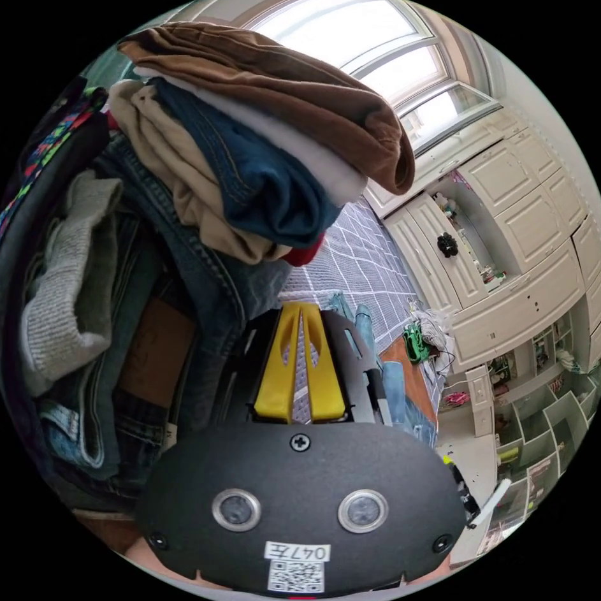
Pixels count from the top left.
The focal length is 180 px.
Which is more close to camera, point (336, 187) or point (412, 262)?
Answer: point (336, 187)
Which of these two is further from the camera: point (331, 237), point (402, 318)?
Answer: point (402, 318)
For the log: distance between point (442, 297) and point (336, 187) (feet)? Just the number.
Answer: 7.3
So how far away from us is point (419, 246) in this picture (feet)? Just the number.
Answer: 6.1
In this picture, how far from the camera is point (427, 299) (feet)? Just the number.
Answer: 6.0
